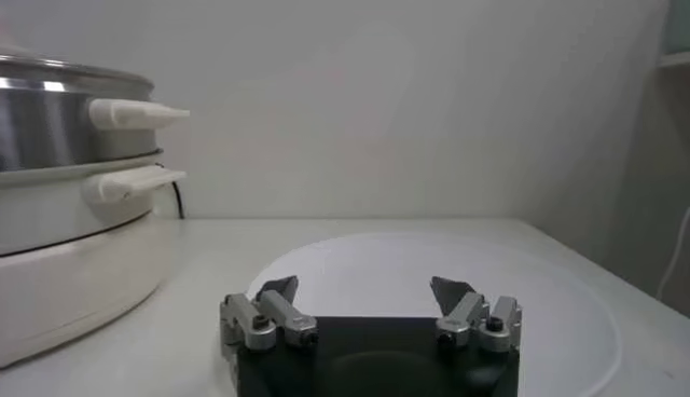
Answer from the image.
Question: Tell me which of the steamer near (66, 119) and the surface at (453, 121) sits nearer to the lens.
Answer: The steamer near (66, 119).

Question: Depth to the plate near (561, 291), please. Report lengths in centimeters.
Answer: 34.6 centimeters.

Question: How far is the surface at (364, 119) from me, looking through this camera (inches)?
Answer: 24.8 inches.

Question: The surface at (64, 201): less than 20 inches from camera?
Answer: Yes.

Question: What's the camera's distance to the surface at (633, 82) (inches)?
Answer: 24.6 inches.

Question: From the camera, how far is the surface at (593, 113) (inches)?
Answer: 25.0 inches.

